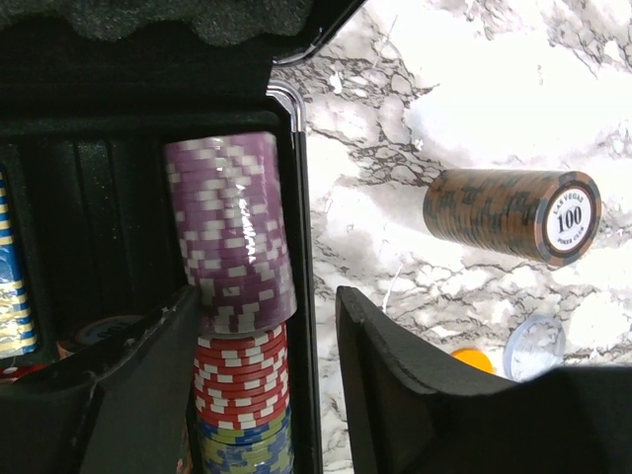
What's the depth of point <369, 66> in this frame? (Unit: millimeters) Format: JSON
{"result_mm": 205}

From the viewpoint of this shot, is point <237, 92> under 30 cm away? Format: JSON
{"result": true}

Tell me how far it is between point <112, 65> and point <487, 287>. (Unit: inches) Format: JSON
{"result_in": 9.1}

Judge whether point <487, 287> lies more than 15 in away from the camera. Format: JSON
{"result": false}

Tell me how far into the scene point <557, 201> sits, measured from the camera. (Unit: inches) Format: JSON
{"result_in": 7.0}

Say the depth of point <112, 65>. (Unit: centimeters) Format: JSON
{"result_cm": 12.5}

